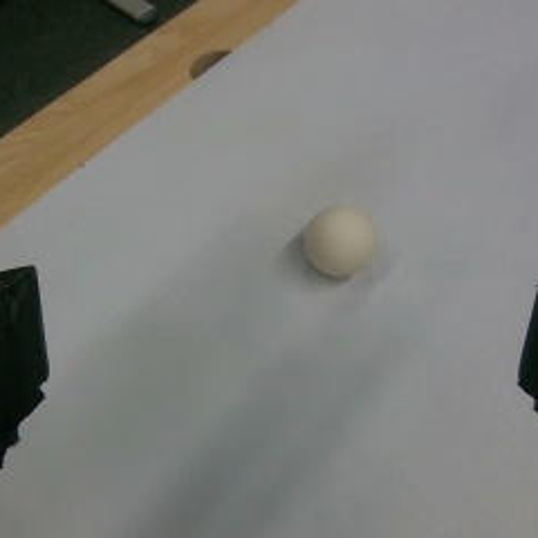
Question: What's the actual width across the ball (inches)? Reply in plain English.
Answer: The real width of the ball is roughly 1.6 in.

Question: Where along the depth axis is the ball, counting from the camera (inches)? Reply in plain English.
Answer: The distance from the camera to the ball is 10.2 in.

